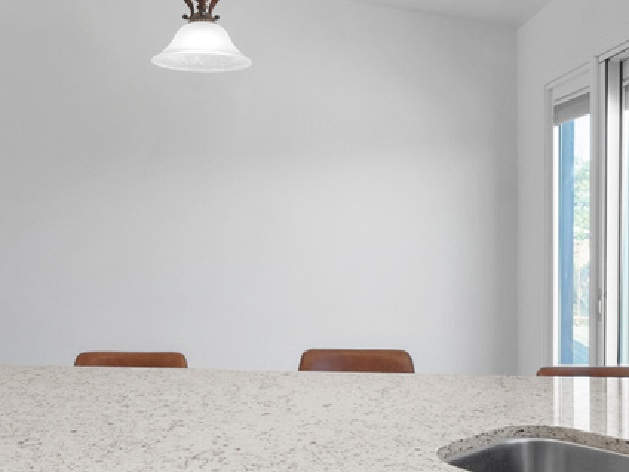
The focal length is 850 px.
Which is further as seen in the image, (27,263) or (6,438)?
(27,263)

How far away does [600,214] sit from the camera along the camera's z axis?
3.82 meters

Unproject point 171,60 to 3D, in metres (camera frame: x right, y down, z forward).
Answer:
(-0.51, -0.62, 2.94)

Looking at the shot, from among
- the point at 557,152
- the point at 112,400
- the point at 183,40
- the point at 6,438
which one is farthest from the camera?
the point at 557,152

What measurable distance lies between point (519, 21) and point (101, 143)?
8.37 ft

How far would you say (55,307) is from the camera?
5.05 m

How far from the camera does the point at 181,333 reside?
5.09 metres

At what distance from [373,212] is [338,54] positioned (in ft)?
3.19

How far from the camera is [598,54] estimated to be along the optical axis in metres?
3.76

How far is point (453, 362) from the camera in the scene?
5.18 metres

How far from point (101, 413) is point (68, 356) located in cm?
341

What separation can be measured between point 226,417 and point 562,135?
322 cm

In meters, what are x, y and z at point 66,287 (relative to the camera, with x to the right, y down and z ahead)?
(-1.53, 0.31, 5.06)

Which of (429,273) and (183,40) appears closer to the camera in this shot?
(183,40)

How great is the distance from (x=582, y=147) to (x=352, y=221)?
143 centimetres

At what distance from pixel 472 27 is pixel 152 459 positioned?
166 inches

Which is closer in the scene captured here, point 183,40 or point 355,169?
point 183,40

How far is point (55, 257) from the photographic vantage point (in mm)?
5052

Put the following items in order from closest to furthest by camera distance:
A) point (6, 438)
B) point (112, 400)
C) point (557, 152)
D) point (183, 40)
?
1. point (6, 438)
2. point (112, 400)
3. point (183, 40)
4. point (557, 152)

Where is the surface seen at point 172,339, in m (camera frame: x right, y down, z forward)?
(-0.87, 0.63, 5.10)

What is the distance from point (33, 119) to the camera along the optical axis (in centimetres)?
506

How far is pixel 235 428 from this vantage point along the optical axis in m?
1.72

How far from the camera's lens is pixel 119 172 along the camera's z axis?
5.08 meters
